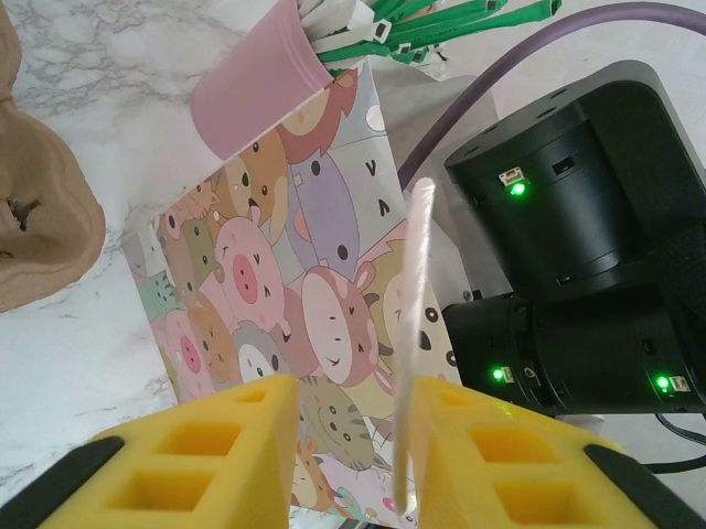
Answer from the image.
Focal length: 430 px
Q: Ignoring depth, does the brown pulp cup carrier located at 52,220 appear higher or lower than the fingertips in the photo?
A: In the photo, the brown pulp cup carrier located at 52,220 appears higher than the fingertips.
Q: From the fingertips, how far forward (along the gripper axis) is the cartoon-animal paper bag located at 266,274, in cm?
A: 11.5 cm forward.
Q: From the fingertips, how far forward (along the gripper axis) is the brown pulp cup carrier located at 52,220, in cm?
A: 16.3 cm forward.
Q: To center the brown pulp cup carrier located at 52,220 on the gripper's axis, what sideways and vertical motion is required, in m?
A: To center the brown pulp cup carrier located at 52,220 on the tool axis, the gripper moves 0.183 m left and 0.032 m down.
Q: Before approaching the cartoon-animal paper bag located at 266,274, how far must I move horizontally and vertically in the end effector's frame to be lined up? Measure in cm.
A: It's 4.5 cm left and 3.9 cm down in the gripper's frame.
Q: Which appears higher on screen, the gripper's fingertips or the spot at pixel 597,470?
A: The gripper's fingertips are higher in the picture.
